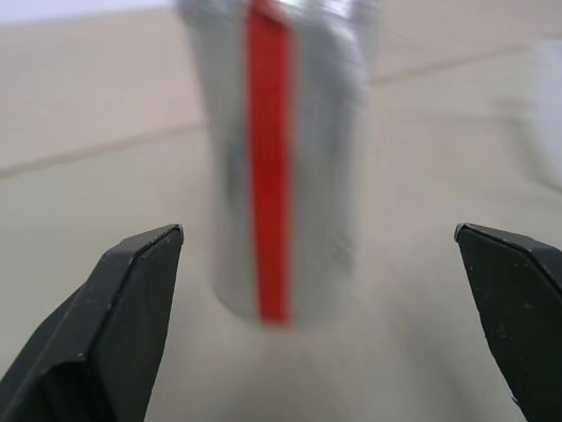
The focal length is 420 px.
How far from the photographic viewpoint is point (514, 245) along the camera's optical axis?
8.0 cm

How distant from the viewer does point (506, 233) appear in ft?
0.293

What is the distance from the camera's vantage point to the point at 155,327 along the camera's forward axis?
0.081 m

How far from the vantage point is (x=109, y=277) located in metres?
0.069

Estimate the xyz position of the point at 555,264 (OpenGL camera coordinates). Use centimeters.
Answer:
(4.8, -0.9, -7.3)

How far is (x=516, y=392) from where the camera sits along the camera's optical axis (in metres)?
0.078

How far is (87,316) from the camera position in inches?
2.45

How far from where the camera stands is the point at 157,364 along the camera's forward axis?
8.1 centimetres

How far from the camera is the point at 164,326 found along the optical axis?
3.47 inches

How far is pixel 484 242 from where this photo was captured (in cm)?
9.2
